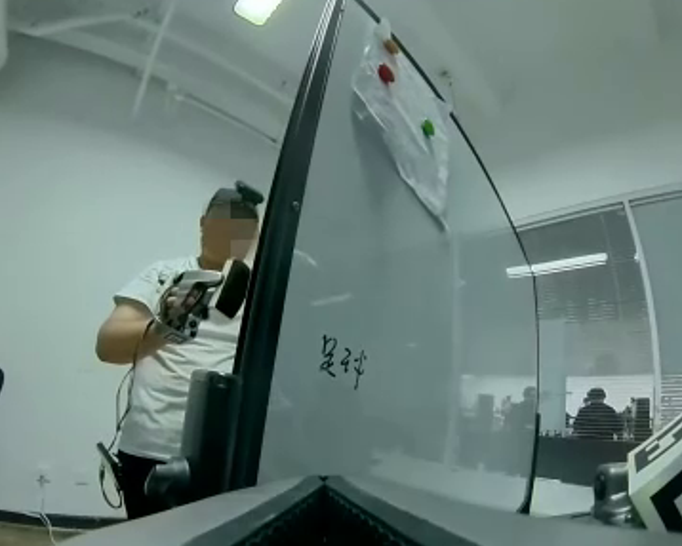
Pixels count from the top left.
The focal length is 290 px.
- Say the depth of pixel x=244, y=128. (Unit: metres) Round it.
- About 2.67 metres
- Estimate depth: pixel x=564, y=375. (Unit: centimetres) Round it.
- About 147 centimetres
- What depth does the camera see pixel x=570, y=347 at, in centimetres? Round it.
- About 152 centimetres
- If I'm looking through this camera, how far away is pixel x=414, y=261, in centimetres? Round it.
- About 30 centimetres
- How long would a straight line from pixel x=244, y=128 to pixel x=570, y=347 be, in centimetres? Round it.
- About 321 centimetres
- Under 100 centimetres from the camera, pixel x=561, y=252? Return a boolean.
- False
